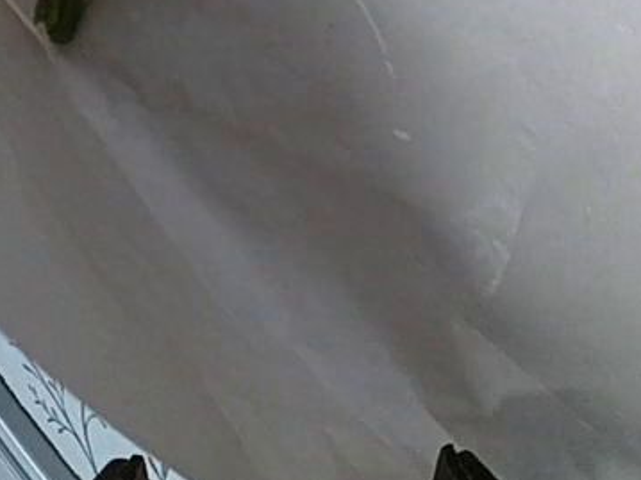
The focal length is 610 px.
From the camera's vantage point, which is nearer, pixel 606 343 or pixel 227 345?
pixel 606 343

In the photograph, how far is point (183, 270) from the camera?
0.137 metres

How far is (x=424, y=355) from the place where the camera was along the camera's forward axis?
0.116 metres

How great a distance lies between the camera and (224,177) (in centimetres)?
13.2

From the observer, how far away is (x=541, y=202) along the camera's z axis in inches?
3.98

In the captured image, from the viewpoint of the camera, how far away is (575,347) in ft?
0.334

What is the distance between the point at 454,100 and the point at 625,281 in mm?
44

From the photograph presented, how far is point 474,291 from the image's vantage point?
110 millimetres

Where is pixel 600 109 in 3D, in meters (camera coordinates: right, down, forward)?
(0.047, -0.021, 0.093)

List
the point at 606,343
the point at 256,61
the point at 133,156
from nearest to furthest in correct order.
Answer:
1. the point at 606,343
2. the point at 256,61
3. the point at 133,156

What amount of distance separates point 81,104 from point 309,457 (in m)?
0.106

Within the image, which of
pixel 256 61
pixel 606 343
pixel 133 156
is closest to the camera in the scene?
pixel 606 343

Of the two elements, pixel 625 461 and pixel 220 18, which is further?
pixel 220 18

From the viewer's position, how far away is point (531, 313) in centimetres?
10.5

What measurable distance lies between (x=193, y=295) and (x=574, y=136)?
87 millimetres

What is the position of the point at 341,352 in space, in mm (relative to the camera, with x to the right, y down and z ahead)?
(5, 23, 125)

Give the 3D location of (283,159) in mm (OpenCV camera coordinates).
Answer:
(-8, -16, 124)

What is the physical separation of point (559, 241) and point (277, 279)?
0.059 meters

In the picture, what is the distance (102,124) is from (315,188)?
6.4 centimetres

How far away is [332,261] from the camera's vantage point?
123 mm

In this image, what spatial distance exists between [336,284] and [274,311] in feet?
0.055

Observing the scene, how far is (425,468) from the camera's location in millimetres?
120

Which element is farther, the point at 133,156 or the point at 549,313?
the point at 133,156
